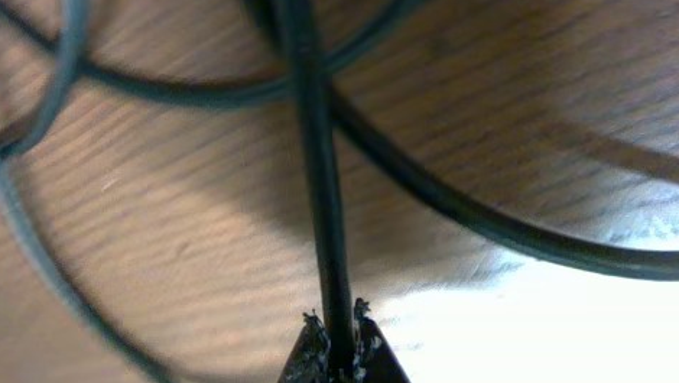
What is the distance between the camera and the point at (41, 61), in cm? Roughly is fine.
12 cm from the camera.
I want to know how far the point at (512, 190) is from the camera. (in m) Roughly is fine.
The camera is 0.09 m from the point at (512, 190).
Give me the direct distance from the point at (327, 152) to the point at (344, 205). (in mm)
I'd say 13 mm.
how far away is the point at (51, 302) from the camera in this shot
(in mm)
The camera is 154 mm from the point at (51, 302).
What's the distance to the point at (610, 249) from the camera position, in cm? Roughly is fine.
9 cm or so.
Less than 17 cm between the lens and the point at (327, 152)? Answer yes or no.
Yes.
